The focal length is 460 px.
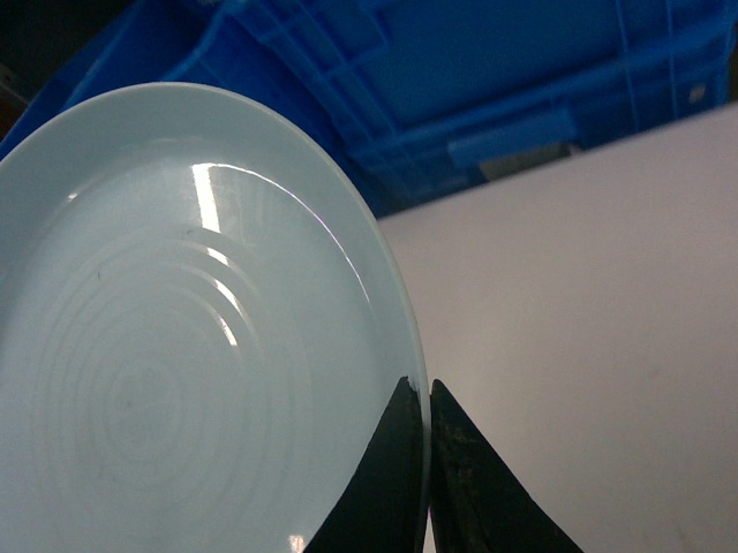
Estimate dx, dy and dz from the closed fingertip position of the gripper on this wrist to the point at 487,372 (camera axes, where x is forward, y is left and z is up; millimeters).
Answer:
(216, -67, -37)

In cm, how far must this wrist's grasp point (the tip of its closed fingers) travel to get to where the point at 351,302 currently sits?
2.6

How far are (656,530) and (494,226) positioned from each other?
23.1cm

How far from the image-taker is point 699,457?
0.774 feet

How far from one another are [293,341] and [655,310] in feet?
0.829

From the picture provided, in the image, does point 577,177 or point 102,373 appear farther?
point 577,177

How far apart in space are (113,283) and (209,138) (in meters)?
0.054

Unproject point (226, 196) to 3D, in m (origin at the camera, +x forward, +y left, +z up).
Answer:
(0.131, 0.043, 0.026)

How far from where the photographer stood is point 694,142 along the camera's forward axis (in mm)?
320

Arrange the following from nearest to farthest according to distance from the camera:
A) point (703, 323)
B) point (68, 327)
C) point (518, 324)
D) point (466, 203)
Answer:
point (68, 327)
point (703, 323)
point (518, 324)
point (466, 203)

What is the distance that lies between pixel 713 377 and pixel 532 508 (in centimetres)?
24.6

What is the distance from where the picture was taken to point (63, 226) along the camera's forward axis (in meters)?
0.150

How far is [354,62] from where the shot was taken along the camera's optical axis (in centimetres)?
35.6

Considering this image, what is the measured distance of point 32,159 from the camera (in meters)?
0.138

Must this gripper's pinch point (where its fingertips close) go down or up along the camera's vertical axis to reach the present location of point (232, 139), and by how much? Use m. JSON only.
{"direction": "up", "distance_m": 0.063}

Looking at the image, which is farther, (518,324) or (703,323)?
(518,324)

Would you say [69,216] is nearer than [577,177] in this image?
Yes

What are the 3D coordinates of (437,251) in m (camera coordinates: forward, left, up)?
(0.397, -0.052, 0.030)

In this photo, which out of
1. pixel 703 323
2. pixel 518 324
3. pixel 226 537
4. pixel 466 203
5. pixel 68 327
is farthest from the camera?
pixel 466 203

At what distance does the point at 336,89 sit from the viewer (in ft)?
1.255

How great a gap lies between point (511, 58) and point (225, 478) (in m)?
0.340

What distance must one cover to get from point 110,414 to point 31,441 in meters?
0.030

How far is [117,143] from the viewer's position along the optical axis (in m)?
0.140

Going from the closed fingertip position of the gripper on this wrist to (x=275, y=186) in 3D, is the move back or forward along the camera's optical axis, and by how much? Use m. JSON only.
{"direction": "forward", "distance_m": 0.024}

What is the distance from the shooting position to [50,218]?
15.0cm

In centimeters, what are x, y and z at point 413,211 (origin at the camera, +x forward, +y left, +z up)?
(44.0, -3.5, 7.2)

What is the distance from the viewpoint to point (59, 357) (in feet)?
0.473
